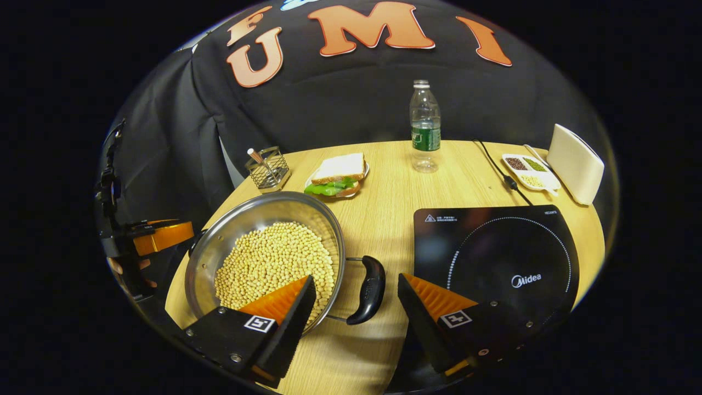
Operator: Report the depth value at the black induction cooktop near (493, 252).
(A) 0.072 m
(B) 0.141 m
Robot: B
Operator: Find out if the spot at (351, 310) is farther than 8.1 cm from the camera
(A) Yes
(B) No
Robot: A
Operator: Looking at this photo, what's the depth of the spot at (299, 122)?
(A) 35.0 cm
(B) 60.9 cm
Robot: B
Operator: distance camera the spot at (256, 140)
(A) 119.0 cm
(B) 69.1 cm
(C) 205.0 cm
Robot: B
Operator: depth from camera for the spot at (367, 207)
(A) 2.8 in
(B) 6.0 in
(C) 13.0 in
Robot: C
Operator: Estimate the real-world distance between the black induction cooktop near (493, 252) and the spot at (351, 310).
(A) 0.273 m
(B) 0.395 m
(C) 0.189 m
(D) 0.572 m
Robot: C
